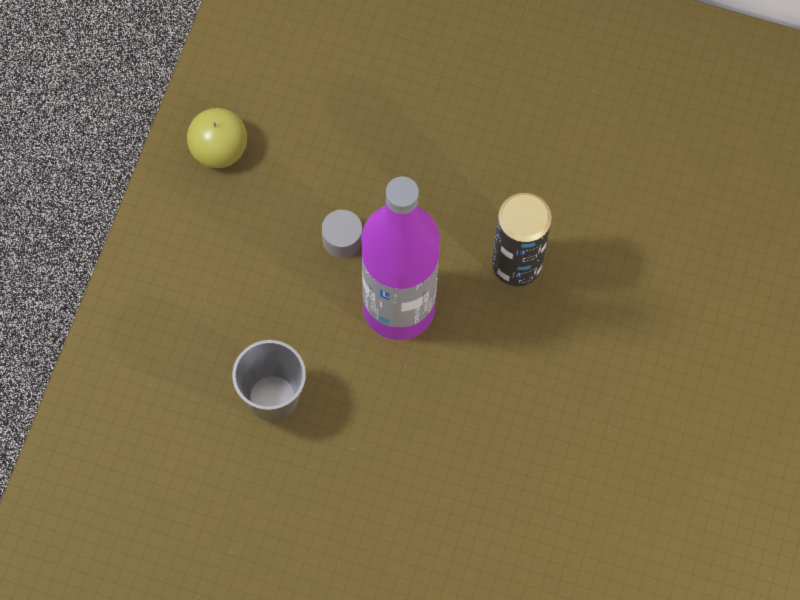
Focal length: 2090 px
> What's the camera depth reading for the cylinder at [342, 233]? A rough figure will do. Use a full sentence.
The camera is separated from the cylinder at [342, 233] by 2.2 m.
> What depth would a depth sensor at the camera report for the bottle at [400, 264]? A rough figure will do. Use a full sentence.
The bottle at [400, 264] appears at a camera distance of 2.0 m.
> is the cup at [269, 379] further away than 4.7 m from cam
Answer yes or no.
No.
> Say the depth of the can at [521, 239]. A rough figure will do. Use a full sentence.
The distance from the camera to the can at [521, 239] is 2.1 m.
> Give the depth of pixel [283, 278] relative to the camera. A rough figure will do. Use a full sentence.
Seen from the camera, pixel [283, 278] lies at a depth of 2.2 m.
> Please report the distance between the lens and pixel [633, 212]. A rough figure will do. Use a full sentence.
The depth of pixel [633, 212] is 2.2 m.
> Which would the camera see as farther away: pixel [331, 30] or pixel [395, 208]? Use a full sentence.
Ranking pixel [331, 30] and pixel [395, 208] by depth, the farther comes out as pixel [331, 30].
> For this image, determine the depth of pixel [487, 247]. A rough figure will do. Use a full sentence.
By my estimate, pixel [487, 247] is 2.2 m from the camera.
